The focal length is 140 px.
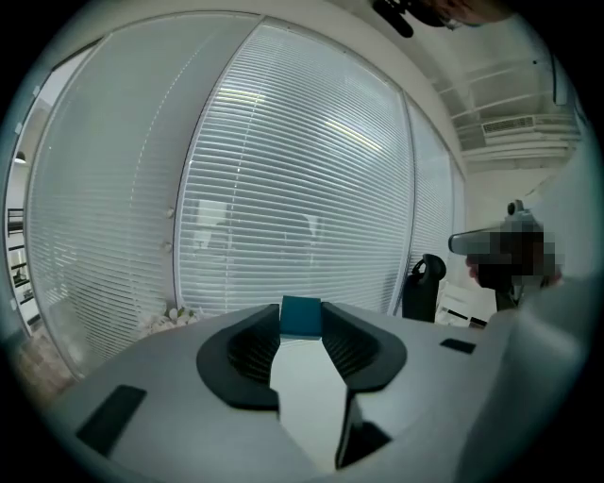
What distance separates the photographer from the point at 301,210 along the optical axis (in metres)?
0.461

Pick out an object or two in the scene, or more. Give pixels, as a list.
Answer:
- teal toy block (300, 317)

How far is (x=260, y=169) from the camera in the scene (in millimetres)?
394

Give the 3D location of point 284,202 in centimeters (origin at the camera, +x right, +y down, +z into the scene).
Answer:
(-5.6, -11.6, 43.6)

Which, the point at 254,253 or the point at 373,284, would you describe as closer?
the point at 254,253

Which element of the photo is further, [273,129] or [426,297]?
[426,297]

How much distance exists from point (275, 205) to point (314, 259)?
0.766ft

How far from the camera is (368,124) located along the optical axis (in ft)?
1.779

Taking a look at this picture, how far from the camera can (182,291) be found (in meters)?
0.335

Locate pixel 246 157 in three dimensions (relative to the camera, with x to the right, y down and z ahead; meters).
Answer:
(-0.166, -0.246, 0.373)

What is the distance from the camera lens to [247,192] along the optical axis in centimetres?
38.9

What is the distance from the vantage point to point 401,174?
668mm

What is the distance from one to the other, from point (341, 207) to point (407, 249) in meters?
0.575

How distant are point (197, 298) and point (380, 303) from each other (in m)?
0.875

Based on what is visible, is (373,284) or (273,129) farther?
(373,284)

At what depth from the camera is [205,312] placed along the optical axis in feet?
1.199

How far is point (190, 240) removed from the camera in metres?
0.338

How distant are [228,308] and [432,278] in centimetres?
102.9
